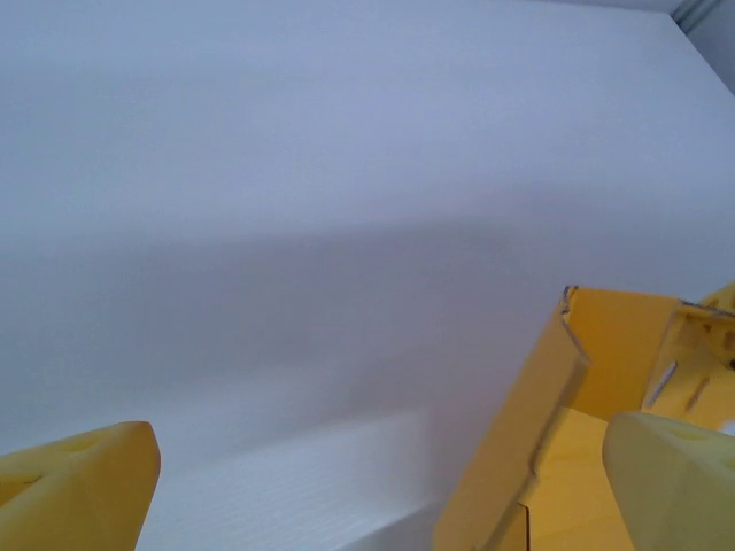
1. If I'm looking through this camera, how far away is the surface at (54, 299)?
Around 22.6 centimeters
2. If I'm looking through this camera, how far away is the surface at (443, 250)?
Around 33.5 centimeters
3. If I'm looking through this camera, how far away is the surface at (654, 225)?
Around 45.4 centimeters
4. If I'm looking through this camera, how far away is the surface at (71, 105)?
Around 27.3 centimeters
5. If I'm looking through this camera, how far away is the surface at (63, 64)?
Around 28.2 centimeters
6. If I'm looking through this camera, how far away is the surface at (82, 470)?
Around 7.1 centimeters
